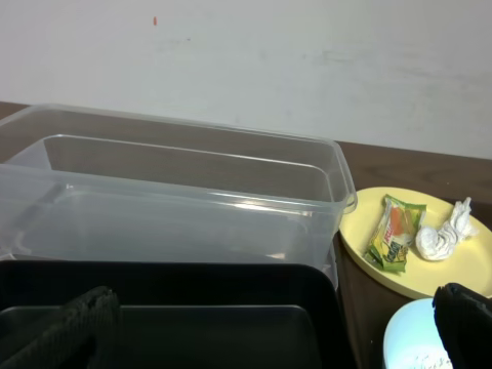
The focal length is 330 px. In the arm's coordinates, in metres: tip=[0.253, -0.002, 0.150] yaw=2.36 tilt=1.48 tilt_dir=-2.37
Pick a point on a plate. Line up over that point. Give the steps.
Plate: at (479, 264)
Where the gripper would land: below the picture
Gap right in the picture: about 0.244 m
Gap up in the picture: about 0.196 m
Picture right, in the arm's axes = (cos(yaw), sin(yaw)) = (cos(2.36), sin(2.36)) = (-0.710, 0.704)
Picture up, in the arm's axes = (-sin(yaw), cos(yaw)) = (-0.704, -0.710)
Move = gap right * picture right + gap up * picture up = 0.244 * (-0.710, 0.704) + 0.196 * (-0.704, -0.710) = (-0.311, 0.033) m
Target = tip + move = (0.253, -0.002) + (-0.311, 0.033) = (-0.058, 0.031) m
Length of the move = sqrt((-0.311)^2 + 0.033^2) = 0.313 m
Lined up before moving (within 0.02 m)? 0.313 >= 0.02, so no
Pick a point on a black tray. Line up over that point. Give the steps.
Black tray: at (214, 316)
Where the gripper would land: below the picture
Gap right in the picture: about -0.026 m
Gap up in the picture: about 0.113 m
Picture right, in the arm's axes = (cos(yaw), sin(yaw)) = (cos(2.36), sin(2.36)) = (-0.710, 0.704)
Picture up, in the arm's axes = (-sin(yaw), cos(yaw)) = (-0.704, -0.710)
Move = gap right * picture right + gap up * picture up = -0.026 * (-0.710, 0.704) + 0.113 * (-0.704, -0.710) = (-0.061, -0.099) m
Target = tip + move = (0.253, -0.002) + (-0.061, -0.099) = (0.192, -0.101) m
Length of the move = sqrt((-0.061)^2 + (-0.099)^2) = 0.116 m
Lined up before moving (within 0.02 m)? 0.116 >= 0.02, so no
